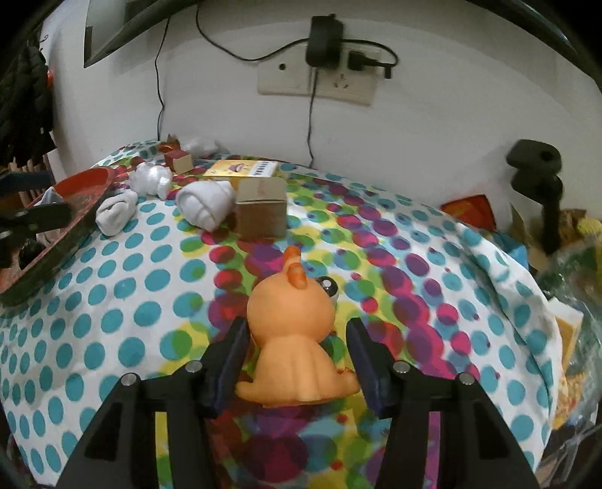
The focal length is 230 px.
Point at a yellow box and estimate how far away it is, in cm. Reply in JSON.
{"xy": [230, 170], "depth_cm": 25.6}
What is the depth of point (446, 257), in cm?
21.0
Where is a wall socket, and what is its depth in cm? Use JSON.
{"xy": [285, 73], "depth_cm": 24.4}
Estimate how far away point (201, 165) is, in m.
0.341
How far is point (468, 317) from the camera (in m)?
0.156
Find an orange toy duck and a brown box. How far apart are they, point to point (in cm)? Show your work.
Orange toy duck: pixel (289, 308), depth ≈ 9.2 cm
Brown box: pixel (260, 197), depth ≈ 18.5 cm
Gap across the image ≈ 7.6 cm
Depth gap = 18.5 - 9.2 = 9.3 cm
Distance = √(gap across the image² + depth gap²) = √(7.6² + 9.3²) = 12.0 cm
